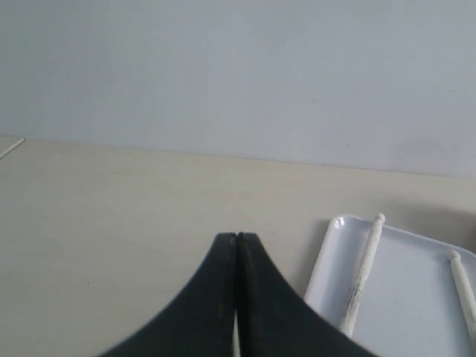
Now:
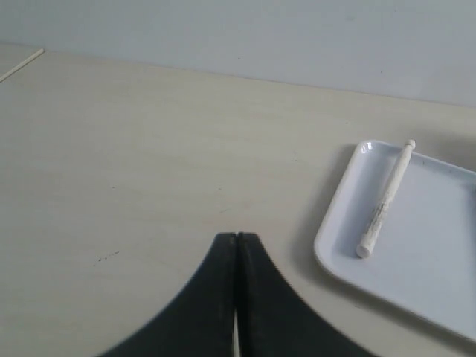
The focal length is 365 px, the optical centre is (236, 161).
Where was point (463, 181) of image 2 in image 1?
[434, 253]
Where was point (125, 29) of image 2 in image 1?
[105, 117]
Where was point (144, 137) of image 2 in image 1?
[121, 224]
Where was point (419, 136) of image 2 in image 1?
[389, 207]
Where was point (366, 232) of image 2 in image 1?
[344, 315]
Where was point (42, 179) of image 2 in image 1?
[14, 278]
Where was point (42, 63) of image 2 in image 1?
[22, 152]
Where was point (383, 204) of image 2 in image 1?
[358, 283]
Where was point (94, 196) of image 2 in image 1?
[68, 293]
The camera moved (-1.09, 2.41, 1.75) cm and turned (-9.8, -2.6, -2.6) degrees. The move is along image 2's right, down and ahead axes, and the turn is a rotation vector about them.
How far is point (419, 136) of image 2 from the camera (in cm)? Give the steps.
In image 1: (389, 207)
Lens distortion: small
Corrected for the turn = (389, 207) rotated by (9.8, 2.6, 2.6) degrees = (407, 152)
Shift in y = 152 − 136 = 16 px
Pixels from centre = 152 − 161 = -9 px
Depth = (focal length × move down − pixels from centre × move ahead) ÷ shift = (365 × 2.41 − (-9) × 1.75) ÷ 16 = (879.65 − (-15.75)) ÷ 16 = 895.4 ÷ 16 = 56.0 cm
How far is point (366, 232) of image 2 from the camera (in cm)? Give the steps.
In image 1: (344, 315)
Lens distortion: small
Corrected for the turn = (344, 315) rotated by (9.8, 2.6, 2.6) degrees = (350, 252)
Shift in y = 252 − 232 = 20 px
Pixels from centre = 252 − 161 = 91 px
Depth = (focal length × move down − pixels from centre × move ahead) ÷ shift = (365 × 2.41 − 91 × 1.75) ÷ 20 = (879.65 − 159.25) ÷ 20 = 720.4 ÷ 20 = 36.0 cm
